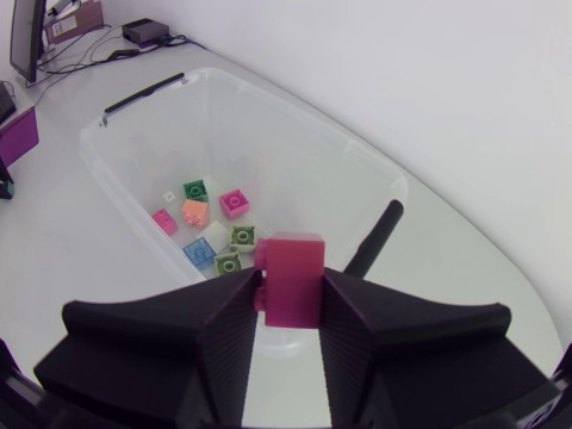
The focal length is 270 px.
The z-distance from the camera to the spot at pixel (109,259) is 31.8 cm.
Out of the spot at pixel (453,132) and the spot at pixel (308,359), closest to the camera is the spot at pixel (308,359).
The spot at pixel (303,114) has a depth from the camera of 26.1 cm.
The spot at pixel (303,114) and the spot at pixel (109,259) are 31.7 cm apart.
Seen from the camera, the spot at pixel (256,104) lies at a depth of 28.3 cm.
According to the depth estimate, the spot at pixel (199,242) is 33.2 cm from the camera.
